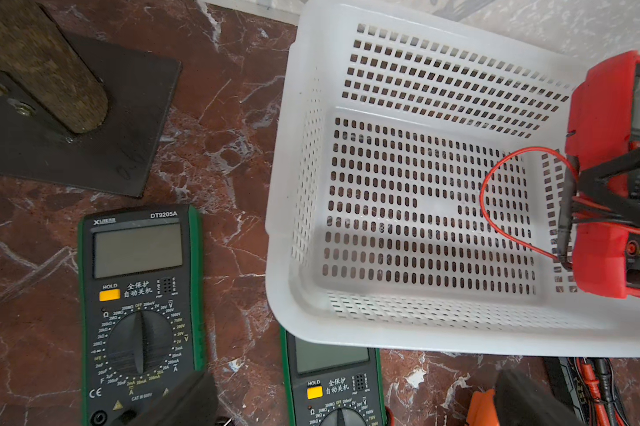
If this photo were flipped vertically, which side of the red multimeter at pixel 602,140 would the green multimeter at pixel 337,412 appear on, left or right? left
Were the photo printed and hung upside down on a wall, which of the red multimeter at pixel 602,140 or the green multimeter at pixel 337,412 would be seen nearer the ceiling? the green multimeter
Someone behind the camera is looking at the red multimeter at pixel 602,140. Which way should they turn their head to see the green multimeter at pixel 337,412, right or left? left
